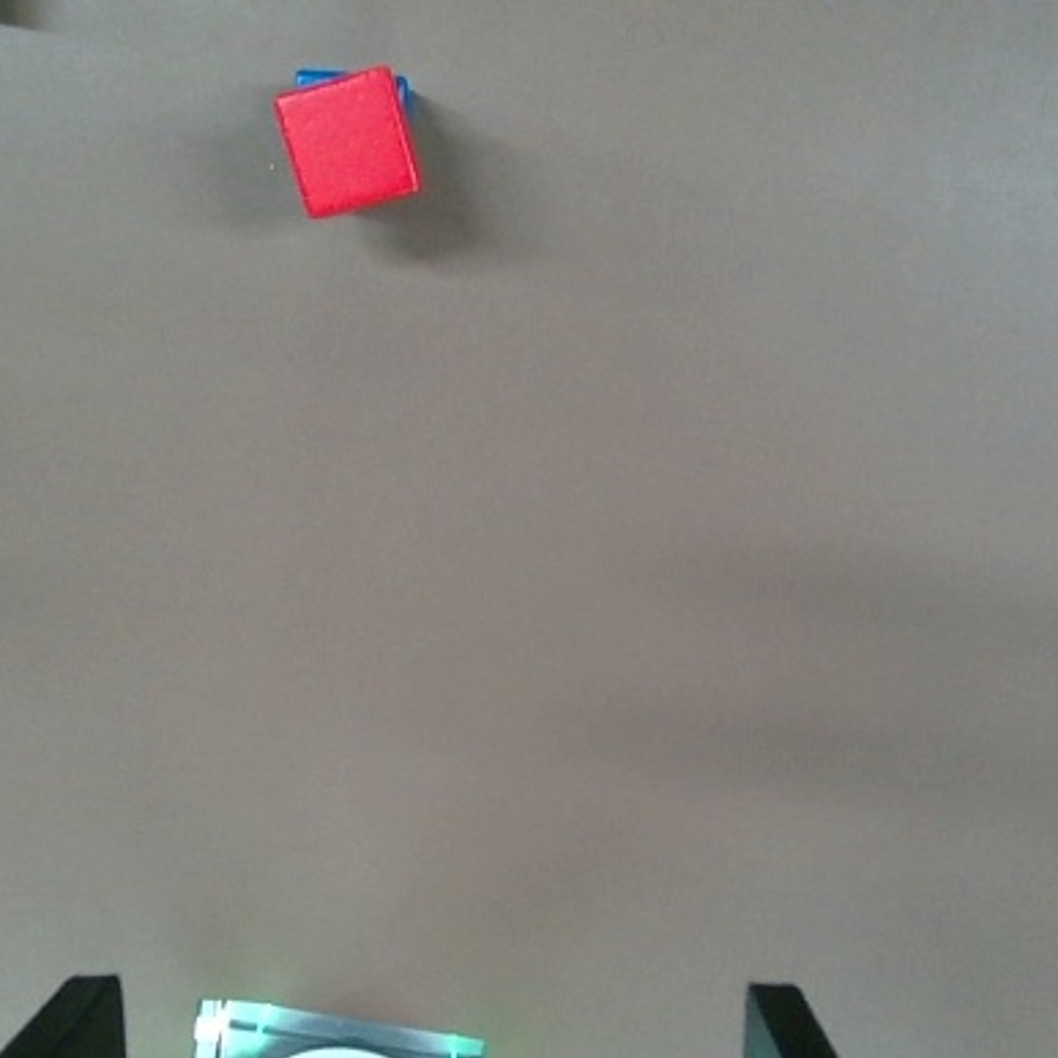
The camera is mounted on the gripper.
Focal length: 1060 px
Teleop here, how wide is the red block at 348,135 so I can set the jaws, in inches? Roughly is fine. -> 2 inches.
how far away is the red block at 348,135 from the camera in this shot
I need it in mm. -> 442 millimetres.
